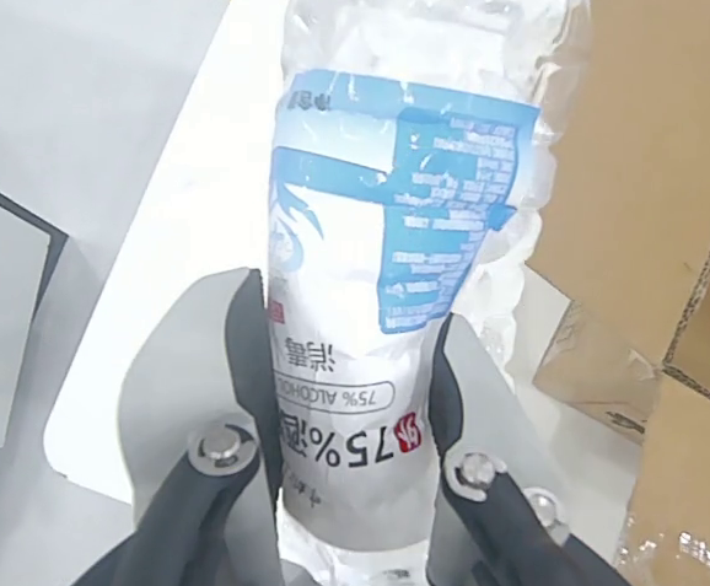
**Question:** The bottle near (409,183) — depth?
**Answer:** about 9.2 centimeters

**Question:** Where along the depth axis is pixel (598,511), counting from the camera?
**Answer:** about 40.0 centimeters

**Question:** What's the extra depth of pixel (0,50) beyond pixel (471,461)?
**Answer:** about 98.4 centimeters

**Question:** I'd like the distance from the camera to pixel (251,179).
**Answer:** about 43.2 centimeters

